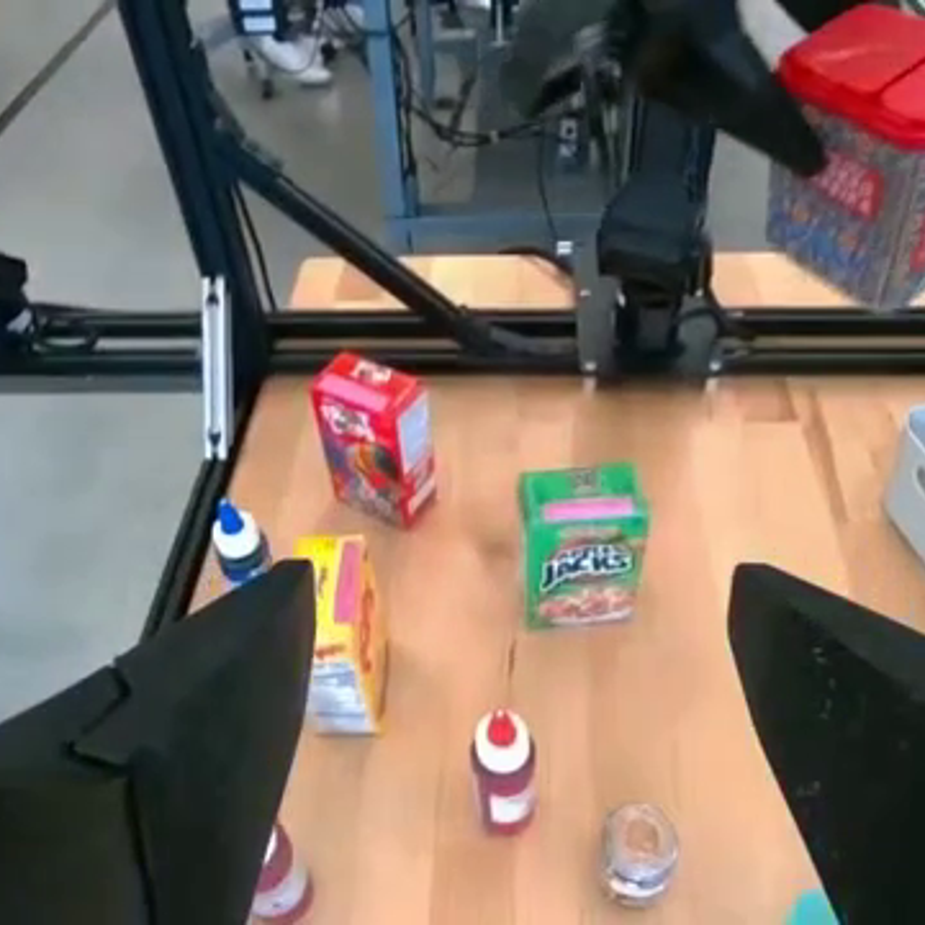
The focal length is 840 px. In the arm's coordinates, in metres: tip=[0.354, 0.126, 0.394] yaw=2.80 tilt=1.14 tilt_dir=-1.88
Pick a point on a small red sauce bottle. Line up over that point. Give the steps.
Small red sauce bottle: at (504, 754)
Where the gripper would land: below the image
Gap right in the image ≈ -0.010 m
Gap up in the image ≈ 0.127 m
Image right, in the arm's axes = (cos(yaw), sin(yaw)) = (cos(2.80), sin(2.80)) = (-0.942, 0.335)
Image up, in the arm's axes = (-sin(yaw), cos(yaw)) = (-0.335, -0.942)
Move = gap right × image right + gap up × image up = -0.010 × (-0.942, 0.335) + 0.127 × (-0.335, -0.942) = (-0.033, -0.123) m
Goal = tip + move = (0.354, 0.126) + (-0.033, -0.123) = (0.321, 0.003) m
Length of the move = √((-0.033)² + (-0.123)²) = 0.127 m
Already lined up (within 0.02 m)? 0.127 ≥ 0.02, so no
